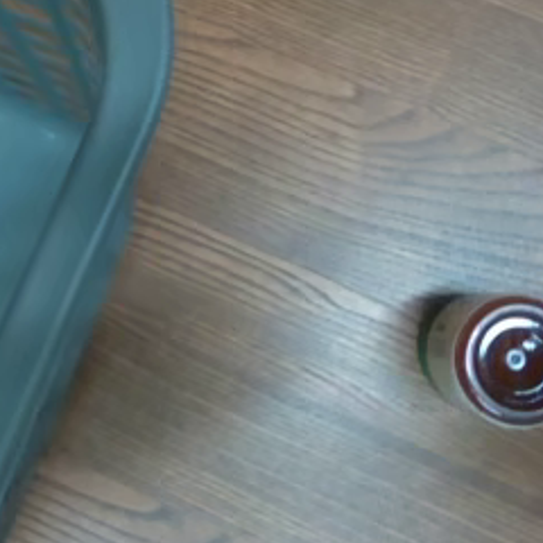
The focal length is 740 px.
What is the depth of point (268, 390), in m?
0.446
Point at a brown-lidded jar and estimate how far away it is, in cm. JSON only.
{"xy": [496, 340], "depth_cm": 36.5}
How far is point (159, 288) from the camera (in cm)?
45.8
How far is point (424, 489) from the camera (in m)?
0.435
